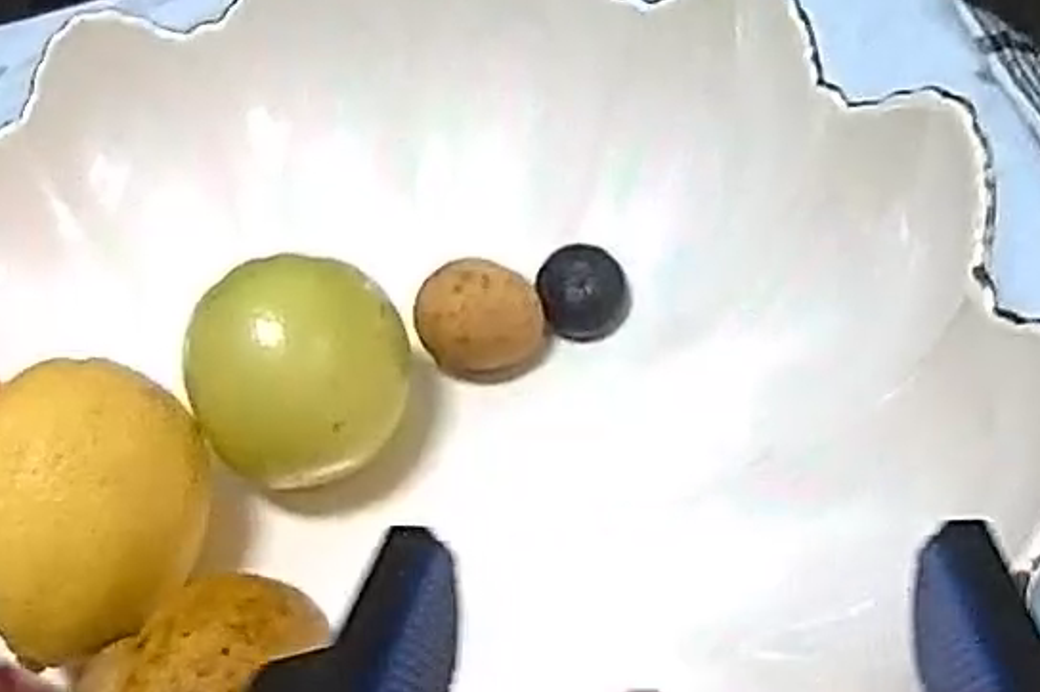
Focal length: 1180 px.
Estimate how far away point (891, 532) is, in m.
0.20
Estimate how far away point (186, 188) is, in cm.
27.8
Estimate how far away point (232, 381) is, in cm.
21.4
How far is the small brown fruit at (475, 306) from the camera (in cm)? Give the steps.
Physical size ≈ 2.7 cm
Edges: (462, 258), (496, 379)
Apparent size = sqrt((496 - 462)^2 + (379 - 258)^2) = 126 px
Depth = focal length * physical size / apparent size = 1180 * 2.7 / 126 = 25.3 cm
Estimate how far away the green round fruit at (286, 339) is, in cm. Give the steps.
Physical size ≈ 4.7 cm
Edges: (252, 260), (348, 481)
Apparent size = sqrt((348 - 252)^2 + (481 - 260)^2) = 241 px
Depth = focal length * physical size / apparent size = 1180 * 4.7 / 241 = 23.0 cm
